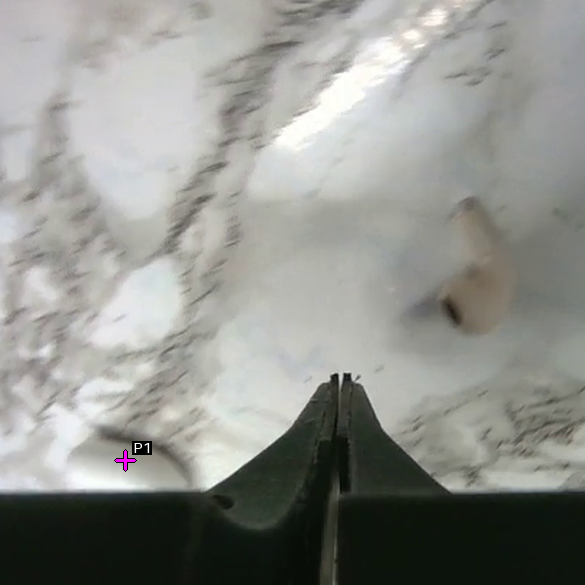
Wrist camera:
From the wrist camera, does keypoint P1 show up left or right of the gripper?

Left.

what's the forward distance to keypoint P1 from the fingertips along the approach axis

0.035m.

